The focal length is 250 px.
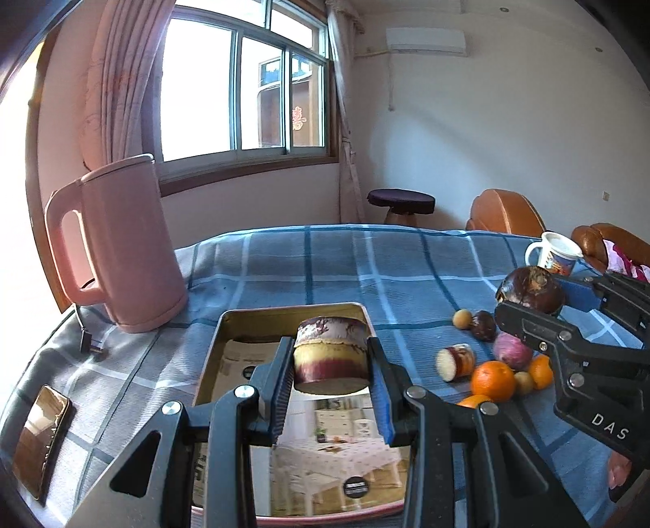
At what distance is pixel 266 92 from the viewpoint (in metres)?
1.364

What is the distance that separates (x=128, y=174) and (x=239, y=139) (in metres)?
1.306

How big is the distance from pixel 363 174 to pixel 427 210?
0.908 metres

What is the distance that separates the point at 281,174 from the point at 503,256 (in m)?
1.538

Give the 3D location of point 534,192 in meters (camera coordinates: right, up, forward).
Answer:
(2.101, 0.891, 1.767)

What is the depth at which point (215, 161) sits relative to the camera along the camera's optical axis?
3.841ft

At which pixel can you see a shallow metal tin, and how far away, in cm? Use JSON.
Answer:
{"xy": [232, 321], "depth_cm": 25.6}

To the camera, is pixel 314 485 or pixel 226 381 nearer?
pixel 314 485

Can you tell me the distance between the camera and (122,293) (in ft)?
0.818

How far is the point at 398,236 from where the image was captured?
0.431 m

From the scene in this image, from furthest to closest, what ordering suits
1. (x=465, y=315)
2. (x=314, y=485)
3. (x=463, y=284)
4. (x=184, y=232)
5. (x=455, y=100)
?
(x=455, y=100)
(x=184, y=232)
(x=463, y=284)
(x=465, y=315)
(x=314, y=485)

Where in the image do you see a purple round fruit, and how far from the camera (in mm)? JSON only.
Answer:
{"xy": [512, 351], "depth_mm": 200}

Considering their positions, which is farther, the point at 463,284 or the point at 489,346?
the point at 463,284

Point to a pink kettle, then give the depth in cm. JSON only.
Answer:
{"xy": [118, 248], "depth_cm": 23.0}

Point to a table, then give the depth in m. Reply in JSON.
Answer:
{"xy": [325, 260], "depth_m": 0.402}

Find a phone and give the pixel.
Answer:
[39, 443]

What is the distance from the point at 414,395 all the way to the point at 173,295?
34.7 centimetres

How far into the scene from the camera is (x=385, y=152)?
2333mm

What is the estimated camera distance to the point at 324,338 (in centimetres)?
10.0

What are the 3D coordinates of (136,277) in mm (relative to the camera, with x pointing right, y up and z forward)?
(-249, 4, 257)

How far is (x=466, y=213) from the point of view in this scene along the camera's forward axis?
224.4 cm

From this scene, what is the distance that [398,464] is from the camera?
0.148 meters
